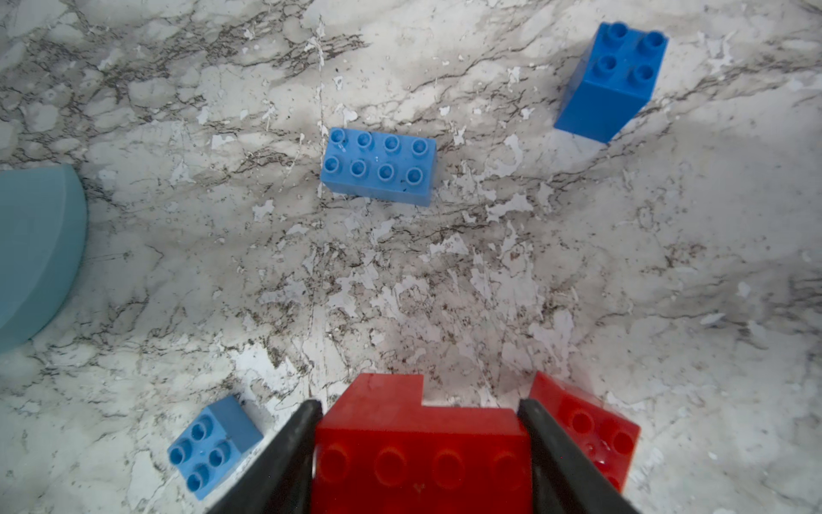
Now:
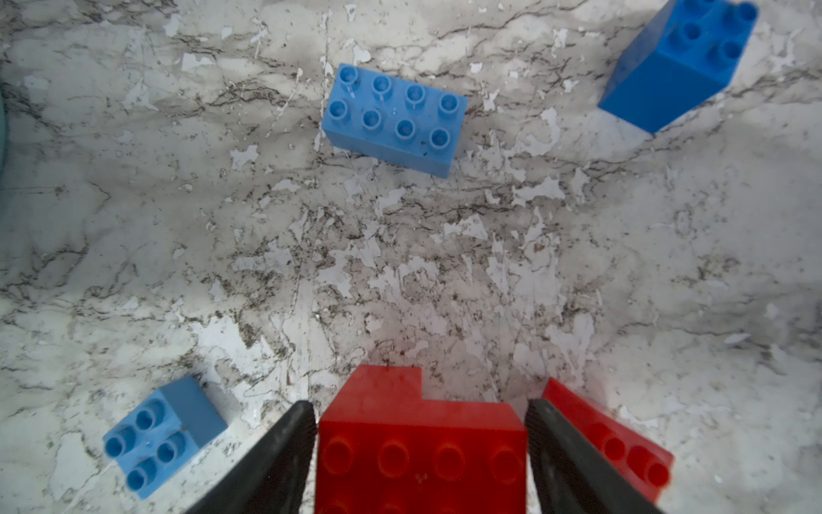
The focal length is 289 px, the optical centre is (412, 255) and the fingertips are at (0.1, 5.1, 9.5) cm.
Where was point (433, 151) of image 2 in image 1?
[411, 186]
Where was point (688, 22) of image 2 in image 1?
[605, 55]
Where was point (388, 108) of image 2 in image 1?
[371, 157]
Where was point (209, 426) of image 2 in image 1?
[249, 436]
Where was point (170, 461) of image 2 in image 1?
[219, 466]
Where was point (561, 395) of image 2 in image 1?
[548, 386]
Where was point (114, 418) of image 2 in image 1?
[174, 436]
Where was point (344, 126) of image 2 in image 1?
[338, 176]
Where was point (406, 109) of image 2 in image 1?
[387, 155]
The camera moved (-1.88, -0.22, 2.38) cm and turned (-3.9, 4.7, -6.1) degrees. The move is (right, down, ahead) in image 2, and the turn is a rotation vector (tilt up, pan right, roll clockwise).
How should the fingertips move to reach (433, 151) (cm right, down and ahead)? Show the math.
In image 1: (411, 186)
Lens distortion: small
Without the rotation = (411, 186) rotated by (3.9, -4.7, 6.1) degrees = (396, 164)
Parallax in x = 396 - 433 = -37 px
Pixels from centre = 396 - 412 = -16 px
Depth = (focal length * move right - pixels from centre * move ahead) / parallax = (289 * (-1.88) - (-16) * 2.38) / (-37) = (-543.32 - (-38.08)) / (-37) = -505.24 / (-37) = 13.7 cm
Right of the camera ≈ 1.0 cm
Down from the camera ≈ -4.6 cm
Offset = (right, down, depth) - fingertips = (1.0, -4.6, 13.7) - (0.1, 5.1, 9.5) = (0.9, -9.7, 4.2) cm
Would the fingertips close on that exact spot? no
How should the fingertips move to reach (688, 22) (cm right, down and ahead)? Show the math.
In image 1: (605, 55)
Lens distortion: small
Without the rotation = (605, 55) rotated by (3.9, -4.7, 6.1) degrees = (601, 57)
Parallax in x = 601 - 688 = -87 px
Pixels from centre = 601 - 412 = 189 px
Depth = (focal length * move right - pixels from centre * move ahead) / parallax = (289 * (-1.88) - 189 * 2.38) / (-87) = (-543.32 - 449.82) / (-87) = -993.14 / (-87) = 11.4 cm
Right of the camera ≈ 10.9 cm
Down from the camera ≈ -8.6 cm
Offset = (right, down, depth) - fingertips = (10.9, -8.6, 11.4) - (0.1, 5.1, 9.5) = (10.8, -13.7, 1.9) cm
Would the fingertips close on that exact spot? no
